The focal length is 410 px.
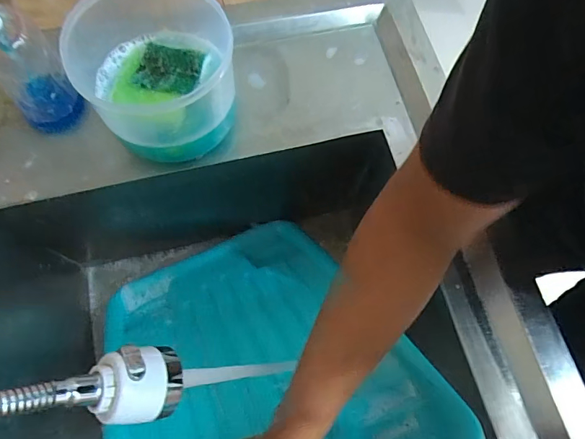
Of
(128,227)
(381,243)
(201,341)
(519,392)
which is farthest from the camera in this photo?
(128,227)

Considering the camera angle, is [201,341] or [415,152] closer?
[415,152]

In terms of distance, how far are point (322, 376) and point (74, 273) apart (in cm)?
55.2

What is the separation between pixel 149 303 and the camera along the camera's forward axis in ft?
2.196

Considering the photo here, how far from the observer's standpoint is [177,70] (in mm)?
477

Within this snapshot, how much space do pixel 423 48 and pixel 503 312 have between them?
1.151 ft

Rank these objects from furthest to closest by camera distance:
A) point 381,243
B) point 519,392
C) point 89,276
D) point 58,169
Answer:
point 89,276 > point 58,169 > point 519,392 > point 381,243

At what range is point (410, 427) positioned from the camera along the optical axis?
1.345ft

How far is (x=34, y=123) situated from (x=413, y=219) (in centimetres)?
45.5

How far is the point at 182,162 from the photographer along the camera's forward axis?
493mm

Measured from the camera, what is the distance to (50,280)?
0.699 m

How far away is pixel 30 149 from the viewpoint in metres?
0.496

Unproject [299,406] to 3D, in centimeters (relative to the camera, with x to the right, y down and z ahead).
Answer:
(0.6, 16.3, 35.6)

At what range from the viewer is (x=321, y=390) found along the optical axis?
0.353 meters

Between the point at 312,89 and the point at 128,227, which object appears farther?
the point at 128,227

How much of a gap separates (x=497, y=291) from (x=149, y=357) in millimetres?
375

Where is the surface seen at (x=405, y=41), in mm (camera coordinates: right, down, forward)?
(157, -248, 570)

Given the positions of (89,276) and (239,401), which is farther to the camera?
(89,276)

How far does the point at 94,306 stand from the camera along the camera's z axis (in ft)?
2.348

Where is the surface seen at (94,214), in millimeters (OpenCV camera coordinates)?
(-276, -7, 571)

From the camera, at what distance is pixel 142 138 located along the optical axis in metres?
0.436

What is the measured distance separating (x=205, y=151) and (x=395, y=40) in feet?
1.031

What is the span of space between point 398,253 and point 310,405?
5.98 inches
